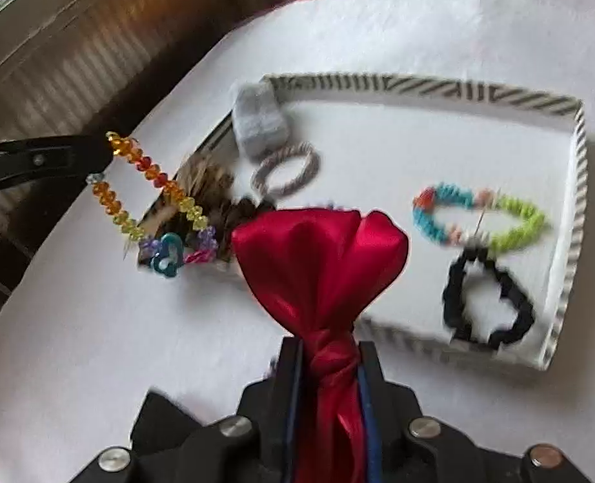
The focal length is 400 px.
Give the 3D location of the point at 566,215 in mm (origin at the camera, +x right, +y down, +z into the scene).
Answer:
(186, -19, 227)

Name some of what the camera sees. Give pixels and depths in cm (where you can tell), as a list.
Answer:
- bead bracelet (153, 203)
- tray (576, 209): 20.6 cm
- red bow (321, 261): 11.9 cm
- black bracelet (489, 303)

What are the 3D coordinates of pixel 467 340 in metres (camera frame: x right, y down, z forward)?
(0.096, 0.056, 0.203)

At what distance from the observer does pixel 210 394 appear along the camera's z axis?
253mm

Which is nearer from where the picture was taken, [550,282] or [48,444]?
[550,282]

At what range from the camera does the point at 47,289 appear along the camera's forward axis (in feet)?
1.317

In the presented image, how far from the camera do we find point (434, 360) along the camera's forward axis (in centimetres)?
21.3

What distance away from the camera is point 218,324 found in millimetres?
286

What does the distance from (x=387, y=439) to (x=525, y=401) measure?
161 millimetres

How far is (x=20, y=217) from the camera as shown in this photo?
51.8 cm

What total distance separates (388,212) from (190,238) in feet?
0.507

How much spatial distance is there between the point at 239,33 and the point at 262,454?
64.0 cm

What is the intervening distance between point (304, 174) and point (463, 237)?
15.0cm

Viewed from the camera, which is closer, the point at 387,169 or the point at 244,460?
the point at 244,460

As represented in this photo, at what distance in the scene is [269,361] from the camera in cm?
25.3

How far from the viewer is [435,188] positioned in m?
0.275

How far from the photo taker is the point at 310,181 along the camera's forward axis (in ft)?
1.106

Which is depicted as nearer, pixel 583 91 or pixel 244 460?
pixel 244 460
